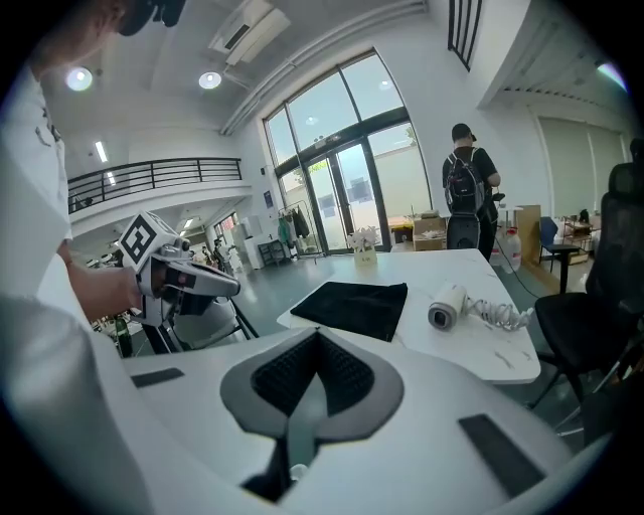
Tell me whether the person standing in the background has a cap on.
Yes, a dark cap.
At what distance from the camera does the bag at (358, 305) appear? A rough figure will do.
~46 centimetres.
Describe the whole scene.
This is a bright, high-ceilinged indoor space with tall glass doors and a railed upper level. A white table holds a folded black fabric item and a white cylindrical device with a coiled cord, with a gripper in the foreground. One person is close by on the left, and another stands farther back on the right.
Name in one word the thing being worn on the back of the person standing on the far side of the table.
Backpack
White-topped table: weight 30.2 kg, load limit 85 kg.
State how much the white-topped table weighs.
The white-topped table weighs 30.2 kg.
